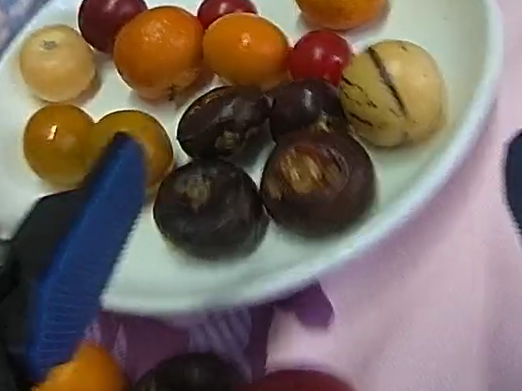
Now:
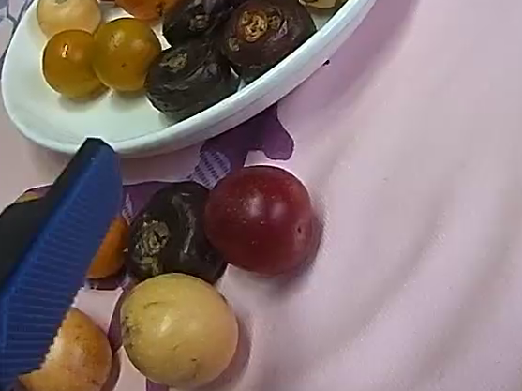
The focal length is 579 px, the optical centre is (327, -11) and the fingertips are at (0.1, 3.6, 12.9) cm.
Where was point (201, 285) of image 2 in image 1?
out of view
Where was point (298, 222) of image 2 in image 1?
out of view
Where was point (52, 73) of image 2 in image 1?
[34, 155]
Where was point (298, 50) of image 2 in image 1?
[358, 221]
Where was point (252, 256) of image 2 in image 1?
out of view
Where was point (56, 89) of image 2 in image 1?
[37, 173]
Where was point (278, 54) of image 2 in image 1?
[332, 220]
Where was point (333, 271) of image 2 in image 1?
out of view
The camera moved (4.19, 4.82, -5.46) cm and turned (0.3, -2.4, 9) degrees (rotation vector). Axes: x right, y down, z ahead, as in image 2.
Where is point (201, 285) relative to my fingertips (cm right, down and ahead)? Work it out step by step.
Match in image 1: out of view, so can't triangulate
Estimated depth ≈ 16.8 cm
Right of the camera ≈ -4.1 cm
Down from the camera ≈ 9.7 cm
From the fingertips = (right, down, depth) - fingertips = (-4.1, 9.7, 16.8) - (0.1, 3.6, 12.9) = (-4.2, 6.1, 3.9) cm
If I closed now, would that point be between the fingertips? no
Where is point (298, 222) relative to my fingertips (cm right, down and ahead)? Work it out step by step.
Match in image 1: out of view, so can't triangulate
Estimated depth ≈ 18.0 cm
Right of the camera ≈ -0.9 cm
Down from the camera ≈ 7.7 cm
From the fingertips = (right, down, depth) - fingertips = (-0.9, 7.7, 18.0) - (0.1, 3.6, 12.9) = (-1.0, 4.1, 5.1) cm
If I closed now, would that point be between the fingertips? no
